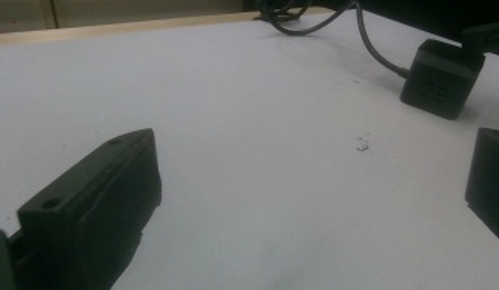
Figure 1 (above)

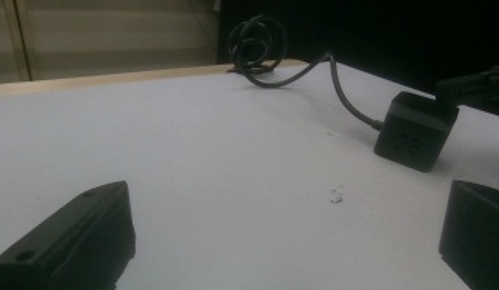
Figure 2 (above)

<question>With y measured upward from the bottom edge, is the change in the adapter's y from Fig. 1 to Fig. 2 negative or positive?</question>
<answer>negative</answer>
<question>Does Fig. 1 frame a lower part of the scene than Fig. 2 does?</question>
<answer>yes</answer>
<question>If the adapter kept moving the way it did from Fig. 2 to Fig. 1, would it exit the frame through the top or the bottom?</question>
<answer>the top</answer>
